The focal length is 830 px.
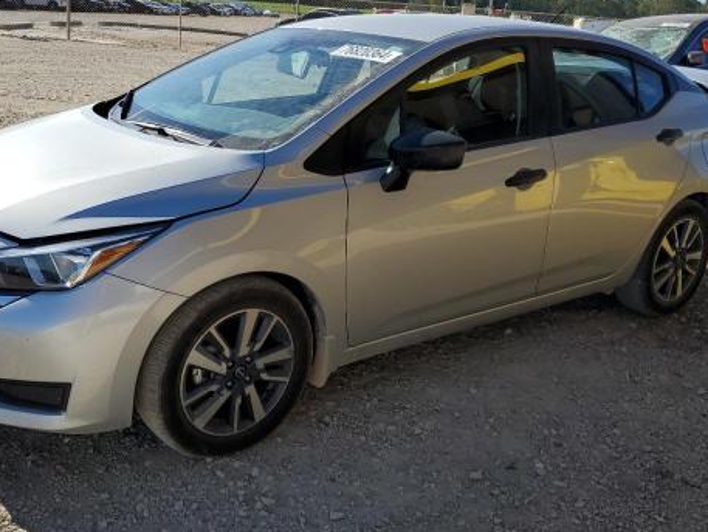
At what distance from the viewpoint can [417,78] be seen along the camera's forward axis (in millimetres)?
3580

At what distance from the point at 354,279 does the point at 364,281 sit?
64 mm

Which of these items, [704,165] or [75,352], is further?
[704,165]

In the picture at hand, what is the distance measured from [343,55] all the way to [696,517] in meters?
2.41

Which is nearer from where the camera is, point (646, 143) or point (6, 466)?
point (6, 466)

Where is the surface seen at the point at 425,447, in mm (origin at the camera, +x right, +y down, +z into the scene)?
(293, 749, 3479)

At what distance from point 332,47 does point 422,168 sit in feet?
3.18

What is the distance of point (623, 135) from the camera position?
4389 millimetres

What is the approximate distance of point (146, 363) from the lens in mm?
2924

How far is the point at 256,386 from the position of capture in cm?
326

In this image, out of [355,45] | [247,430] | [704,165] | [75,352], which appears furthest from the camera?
[704,165]

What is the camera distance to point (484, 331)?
4650 mm

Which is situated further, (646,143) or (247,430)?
(646,143)

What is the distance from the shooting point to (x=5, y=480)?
118 inches

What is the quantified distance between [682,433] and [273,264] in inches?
79.6

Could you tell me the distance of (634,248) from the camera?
4.66 metres

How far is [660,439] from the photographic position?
12.2 feet

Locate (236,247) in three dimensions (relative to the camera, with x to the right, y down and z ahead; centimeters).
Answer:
(-42, -7, 298)

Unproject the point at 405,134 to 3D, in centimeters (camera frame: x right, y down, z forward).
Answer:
(21, -55, 344)

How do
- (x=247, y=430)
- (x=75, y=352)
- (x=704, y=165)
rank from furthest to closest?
(x=704, y=165) > (x=247, y=430) > (x=75, y=352)

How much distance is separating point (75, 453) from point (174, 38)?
27.1m

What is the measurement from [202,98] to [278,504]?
76.9 inches

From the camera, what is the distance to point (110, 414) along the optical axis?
9.48 feet
